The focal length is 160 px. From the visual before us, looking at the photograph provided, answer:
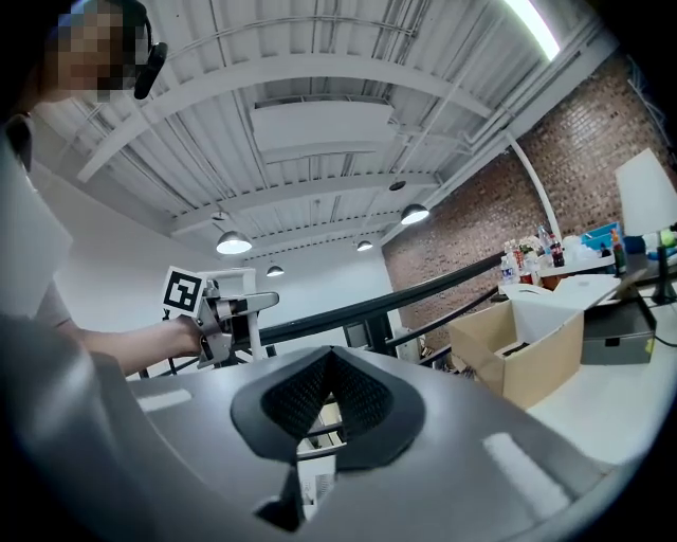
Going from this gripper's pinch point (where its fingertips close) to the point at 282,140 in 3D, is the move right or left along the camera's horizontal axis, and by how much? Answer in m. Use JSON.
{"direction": "left", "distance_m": 0.527}

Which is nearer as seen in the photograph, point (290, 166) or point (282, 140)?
point (282, 140)

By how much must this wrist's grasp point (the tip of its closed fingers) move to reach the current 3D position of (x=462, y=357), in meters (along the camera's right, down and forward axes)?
(0.330, 0.174, 0.197)

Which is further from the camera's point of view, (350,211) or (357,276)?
(357,276)

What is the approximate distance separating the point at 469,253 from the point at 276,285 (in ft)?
19.140

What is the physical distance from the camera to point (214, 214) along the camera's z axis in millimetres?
1879

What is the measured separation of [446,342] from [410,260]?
107.53 inches

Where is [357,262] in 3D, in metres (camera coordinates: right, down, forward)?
(0.928, -0.166, 6.262)

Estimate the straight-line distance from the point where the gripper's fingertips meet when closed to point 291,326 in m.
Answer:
0.607

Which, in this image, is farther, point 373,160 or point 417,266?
point 417,266

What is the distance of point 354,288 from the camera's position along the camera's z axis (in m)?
6.065

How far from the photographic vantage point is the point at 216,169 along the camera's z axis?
1748 millimetres

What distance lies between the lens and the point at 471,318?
1.199ft

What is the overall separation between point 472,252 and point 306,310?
17.191 feet

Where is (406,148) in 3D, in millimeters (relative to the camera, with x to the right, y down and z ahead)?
(1261, -2022, 2255)

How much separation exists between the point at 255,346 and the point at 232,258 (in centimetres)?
545.2

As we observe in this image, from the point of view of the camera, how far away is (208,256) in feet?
11.251

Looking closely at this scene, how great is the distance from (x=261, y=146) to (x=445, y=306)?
16.607 feet

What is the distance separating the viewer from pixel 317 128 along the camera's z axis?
1369mm

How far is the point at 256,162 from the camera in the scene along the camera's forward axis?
1.910 metres

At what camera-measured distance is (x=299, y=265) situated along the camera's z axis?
592.8 centimetres

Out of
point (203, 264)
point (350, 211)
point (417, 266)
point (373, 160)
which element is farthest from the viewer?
point (417, 266)

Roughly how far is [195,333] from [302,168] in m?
2.699

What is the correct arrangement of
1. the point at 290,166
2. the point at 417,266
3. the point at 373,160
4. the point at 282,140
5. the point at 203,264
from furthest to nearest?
the point at 417,266 → the point at 203,264 → the point at 373,160 → the point at 290,166 → the point at 282,140

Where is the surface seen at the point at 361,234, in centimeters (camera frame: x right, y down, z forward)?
(113.3, -129.6, 640.9)

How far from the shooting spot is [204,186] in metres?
1.935

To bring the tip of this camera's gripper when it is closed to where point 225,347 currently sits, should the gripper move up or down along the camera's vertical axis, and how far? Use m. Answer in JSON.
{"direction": "down", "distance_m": 0.083}
